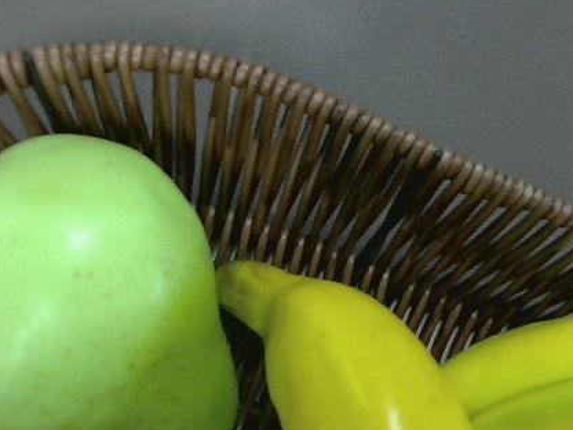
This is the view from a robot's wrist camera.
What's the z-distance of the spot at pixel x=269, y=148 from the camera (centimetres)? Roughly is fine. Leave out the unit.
18

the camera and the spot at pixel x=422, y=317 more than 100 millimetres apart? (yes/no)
Yes

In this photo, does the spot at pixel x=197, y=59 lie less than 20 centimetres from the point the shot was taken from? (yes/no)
Yes

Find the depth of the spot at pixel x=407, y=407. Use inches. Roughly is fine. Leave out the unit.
5

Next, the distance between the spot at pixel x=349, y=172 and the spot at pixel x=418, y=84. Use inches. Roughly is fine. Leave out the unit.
2

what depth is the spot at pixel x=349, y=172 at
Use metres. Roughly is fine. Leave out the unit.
0.18

